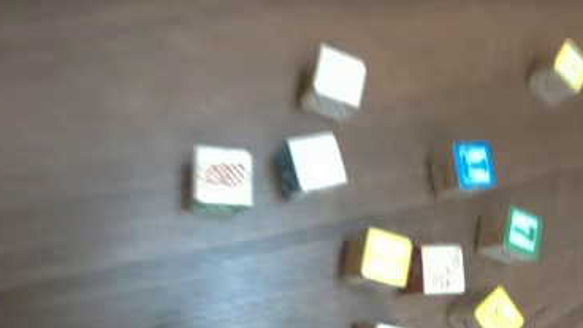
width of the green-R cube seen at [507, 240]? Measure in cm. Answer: It measures about 4.3cm.
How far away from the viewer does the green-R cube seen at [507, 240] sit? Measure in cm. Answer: It's 34.9cm away.
